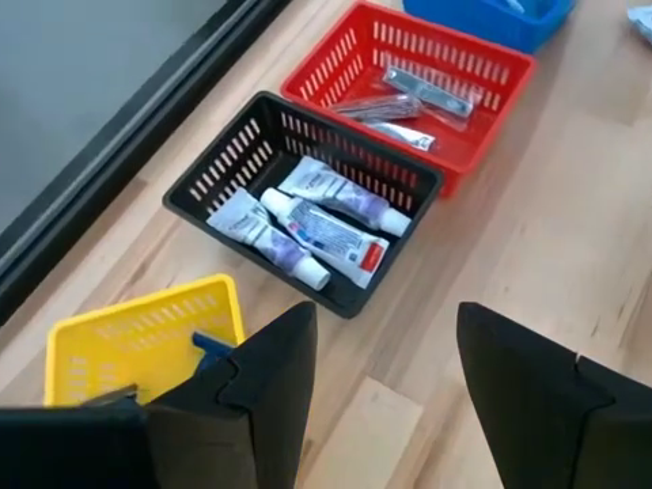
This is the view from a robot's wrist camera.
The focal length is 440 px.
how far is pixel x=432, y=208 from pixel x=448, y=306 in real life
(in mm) I'd say 76 mm.
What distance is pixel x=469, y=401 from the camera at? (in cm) Depth: 26.4 cm.
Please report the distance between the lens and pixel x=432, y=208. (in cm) Close to 32.5 cm.
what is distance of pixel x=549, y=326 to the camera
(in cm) The camera is 27.6 cm from pixel x=549, y=326.
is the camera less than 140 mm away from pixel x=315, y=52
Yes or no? No
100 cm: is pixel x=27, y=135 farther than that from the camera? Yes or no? Yes
